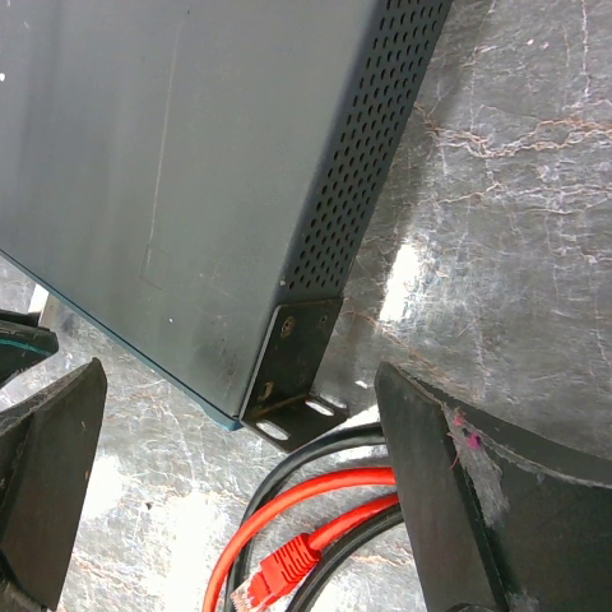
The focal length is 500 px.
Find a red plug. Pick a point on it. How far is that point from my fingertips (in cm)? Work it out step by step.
Where the fingertips would meet: pixel (241, 376), depth ≈ 14.9 cm
Red plug: pixel (284, 568), depth ≈ 18.5 cm
Ahead = object depth - fingertip depth = 18.5 - 14.9 = 3.6 cm
Right of the fingertips ≈ 1.6 cm
Down from the fingertips ≈ 7.7 cm
Total distance = sqrt(ahead^2 + right^2 + down^2) = sqrt(3.6^2 + 1.6^2 + 7.7^2) = 8.6 cm
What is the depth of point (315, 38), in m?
0.135
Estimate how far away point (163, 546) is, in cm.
25.0
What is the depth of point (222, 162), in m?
0.157
